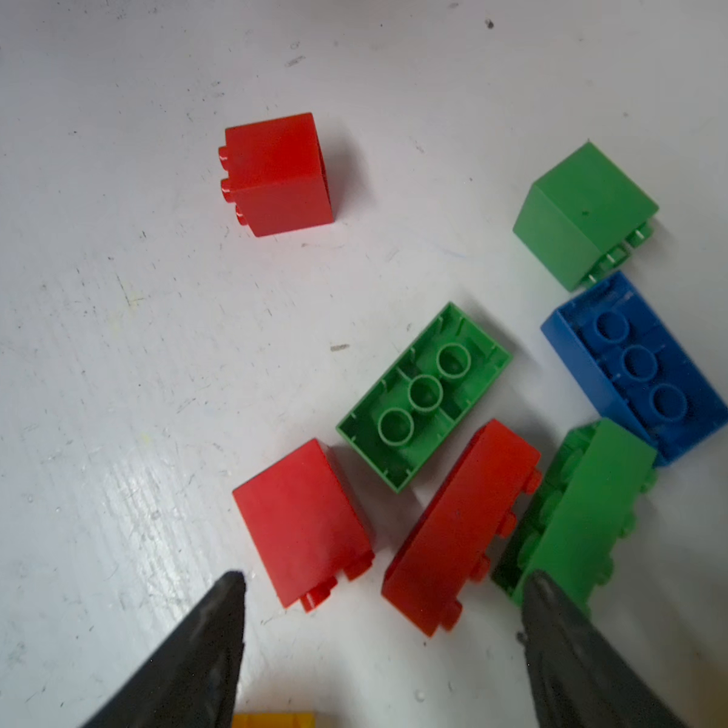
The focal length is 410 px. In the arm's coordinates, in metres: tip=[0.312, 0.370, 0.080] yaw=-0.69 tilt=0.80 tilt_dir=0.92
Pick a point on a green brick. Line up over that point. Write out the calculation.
Green brick: pixel (414, 405)
Where the gripper would land: (391, 571)
Gap right in the picture ≈ 0.008 m
Gap up in the picture ≈ 0.051 m
Picture right, in the arm's axes = (cos(yaw), sin(yaw)) = (cos(-0.69), sin(-0.69)) = (0.771, -0.637)
Picture up, in the arm's axes = (-sin(yaw), cos(yaw)) = (0.637, 0.771)
Move = gap right × picture right + gap up × picture up = 0.008 × (0.771, -0.637) + 0.051 × (0.637, 0.771) = (0.039, 0.034) m
New position = tip + move = (0.312, 0.370) + (0.039, 0.034) = (0.351, 0.404) m
Distance to move = √(0.039² + 0.034²) = 0.052 m
Lined up to begin with (within 0.02 m)? 0.052 ≥ 0.02, so no
